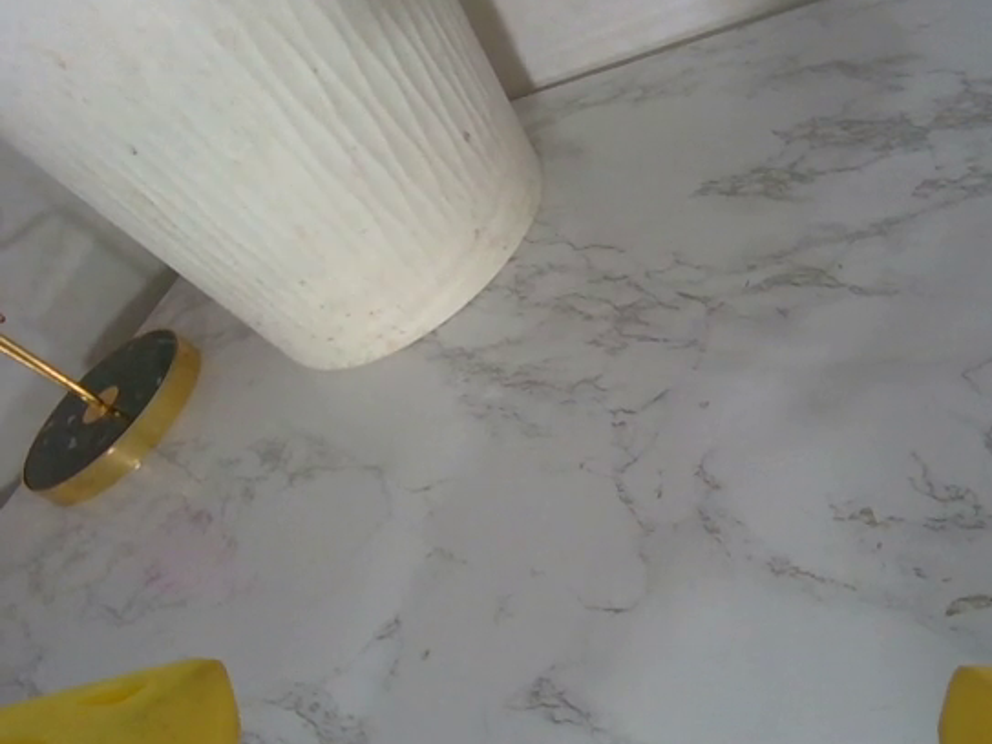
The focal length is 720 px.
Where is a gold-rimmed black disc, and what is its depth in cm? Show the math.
Location: (86, 446)
Endpoints: (47, 496), (180, 338)
Size in pixels = √((180 − 47)² + (496 − 338)²) = 207 px
Real size ≈ 14.4 cm
Depth = focal length × real size / size in pixels = 720 × 14.4 / 207 = 50.1 cm
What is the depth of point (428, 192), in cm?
38.2
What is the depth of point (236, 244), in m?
0.363
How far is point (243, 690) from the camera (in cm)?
32.9
